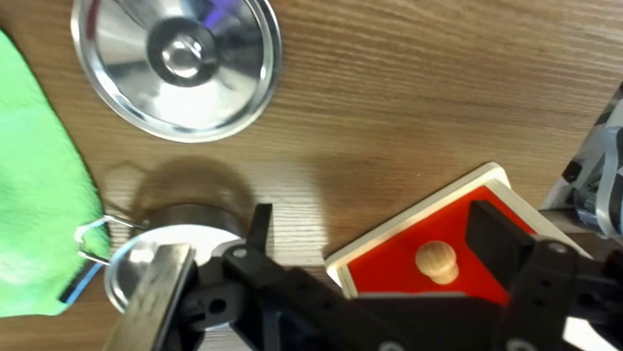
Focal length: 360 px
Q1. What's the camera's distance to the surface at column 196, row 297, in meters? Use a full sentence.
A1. The depth of the surface at column 196, row 297 is 0.105 m.

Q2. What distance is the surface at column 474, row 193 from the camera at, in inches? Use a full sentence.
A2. The surface at column 474, row 193 sits 10.0 in from the camera.

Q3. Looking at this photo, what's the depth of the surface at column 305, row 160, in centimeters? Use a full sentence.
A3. From the viewpoint of this photo, the surface at column 305, row 160 is 23.1 cm away.

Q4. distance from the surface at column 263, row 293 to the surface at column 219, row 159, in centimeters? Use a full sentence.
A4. The straight-line distance between the surface at column 263, row 293 and the surface at column 219, row 159 is 14.2 cm.

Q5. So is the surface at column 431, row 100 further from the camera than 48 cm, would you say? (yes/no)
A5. no

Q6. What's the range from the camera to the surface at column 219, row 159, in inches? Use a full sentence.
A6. From where the picture was taken, the surface at column 219, row 159 is about 8.7 in away.

